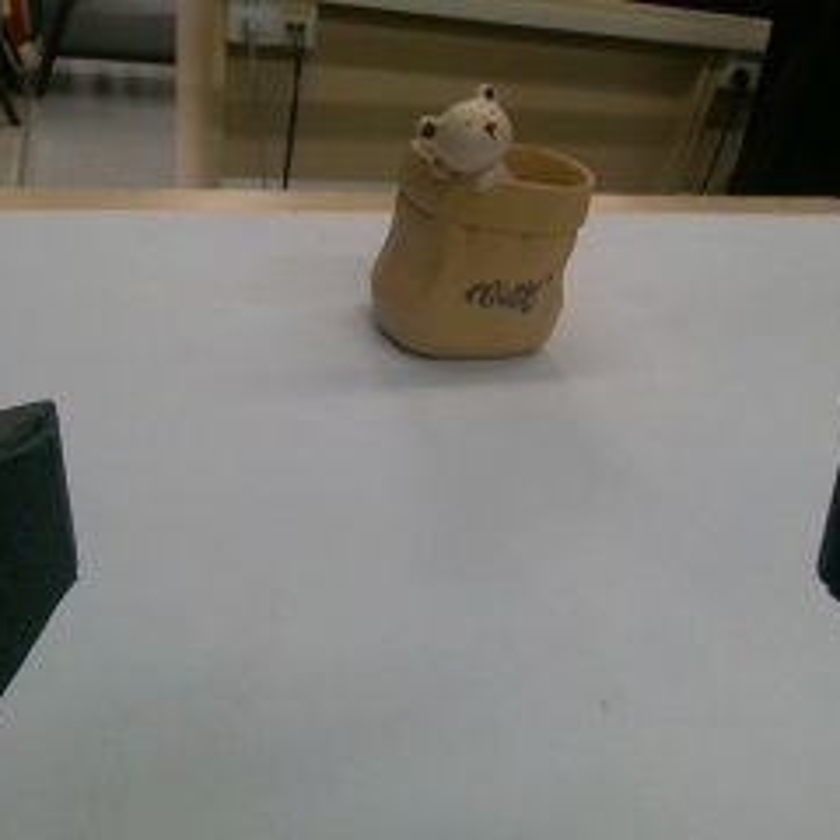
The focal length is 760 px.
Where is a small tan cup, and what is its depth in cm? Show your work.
Location: (467, 271)
Edges: (391, 227), (560, 273)
Span in the image = sqrt((560 - 391)^2 + (273 - 227)^2) = 175 px
Physical span: about 7.3 cm
Distance from the camera = focal length * physical span / span in the image = 760 * 7.3 / 175 = 31.7 cm
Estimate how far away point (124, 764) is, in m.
0.162
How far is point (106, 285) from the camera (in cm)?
35.2
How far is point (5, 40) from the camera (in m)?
3.419
